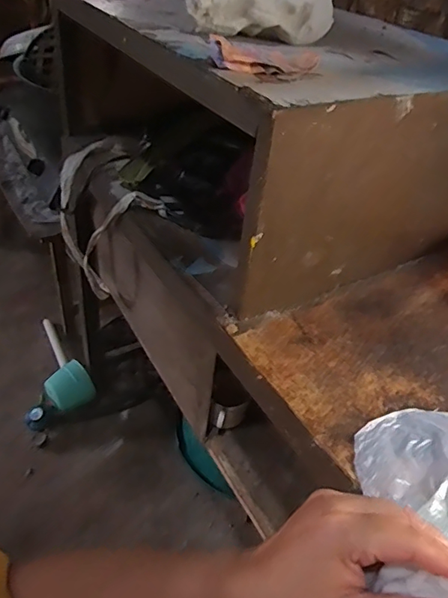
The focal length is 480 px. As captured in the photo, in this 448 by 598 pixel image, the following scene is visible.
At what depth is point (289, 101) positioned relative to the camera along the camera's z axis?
416 millimetres

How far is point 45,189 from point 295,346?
1005mm

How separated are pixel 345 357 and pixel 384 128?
0.24 meters

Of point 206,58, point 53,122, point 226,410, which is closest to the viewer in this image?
point 206,58

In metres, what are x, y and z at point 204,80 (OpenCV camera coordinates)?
(-0.019, -0.217, 0.472)

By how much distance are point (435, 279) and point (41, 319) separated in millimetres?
1245

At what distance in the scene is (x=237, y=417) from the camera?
757 millimetres

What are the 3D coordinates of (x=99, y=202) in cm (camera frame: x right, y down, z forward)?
(-22.0, -17.0, 85.0)

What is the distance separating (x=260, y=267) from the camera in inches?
19.95

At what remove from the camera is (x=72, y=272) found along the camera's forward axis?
137.2 centimetres

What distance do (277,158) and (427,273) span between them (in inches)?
13.31

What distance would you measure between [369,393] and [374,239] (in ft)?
0.70

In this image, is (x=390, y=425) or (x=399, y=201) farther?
(x=399, y=201)

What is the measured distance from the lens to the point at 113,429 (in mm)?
1288

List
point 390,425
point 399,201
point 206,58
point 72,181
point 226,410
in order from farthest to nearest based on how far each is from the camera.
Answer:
point 72,181 → point 226,410 → point 399,201 → point 206,58 → point 390,425

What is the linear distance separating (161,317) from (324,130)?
444 mm

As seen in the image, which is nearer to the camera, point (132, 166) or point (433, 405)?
point (433, 405)

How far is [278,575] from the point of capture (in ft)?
0.83

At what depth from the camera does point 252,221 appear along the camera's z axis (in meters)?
0.46

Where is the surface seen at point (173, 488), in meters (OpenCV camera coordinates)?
(-0.122, 0.459, 1.180)

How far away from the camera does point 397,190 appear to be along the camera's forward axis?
0.56 meters

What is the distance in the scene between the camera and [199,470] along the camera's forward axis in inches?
46.80
